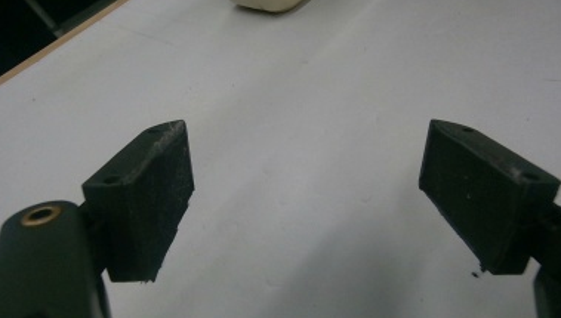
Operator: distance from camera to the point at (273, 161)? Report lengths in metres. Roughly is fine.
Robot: ~0.16 metres
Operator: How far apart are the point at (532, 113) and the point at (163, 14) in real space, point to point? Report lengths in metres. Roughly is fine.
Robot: ~0.33 metres
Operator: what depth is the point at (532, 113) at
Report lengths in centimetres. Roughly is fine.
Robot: ~14 centimetres
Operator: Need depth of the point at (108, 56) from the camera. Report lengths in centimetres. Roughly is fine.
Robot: ~30 centimetres
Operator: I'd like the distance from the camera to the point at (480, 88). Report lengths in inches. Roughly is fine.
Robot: ~6 inches
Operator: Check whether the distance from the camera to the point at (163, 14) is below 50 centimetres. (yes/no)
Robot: Yes
